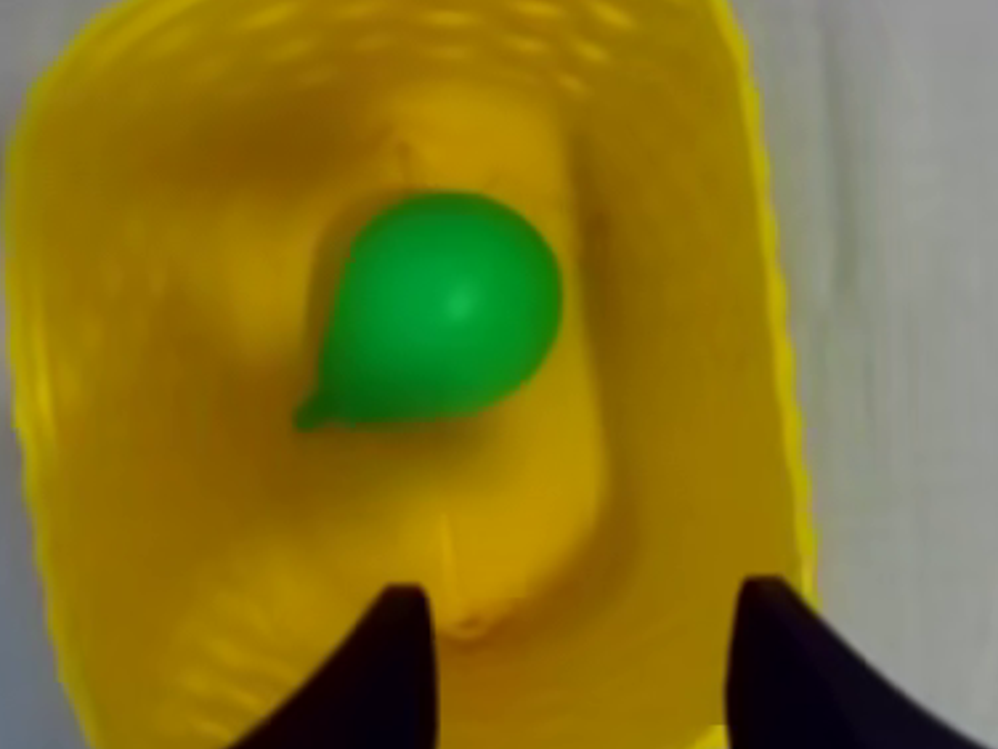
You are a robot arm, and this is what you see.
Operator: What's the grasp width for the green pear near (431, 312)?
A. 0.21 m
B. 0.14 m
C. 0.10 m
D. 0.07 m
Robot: D
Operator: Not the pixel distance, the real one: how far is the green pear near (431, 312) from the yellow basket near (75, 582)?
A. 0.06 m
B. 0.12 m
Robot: B
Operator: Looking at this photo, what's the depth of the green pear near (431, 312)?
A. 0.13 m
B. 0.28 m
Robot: B
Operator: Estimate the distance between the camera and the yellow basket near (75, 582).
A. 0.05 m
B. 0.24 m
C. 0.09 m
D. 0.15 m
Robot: B
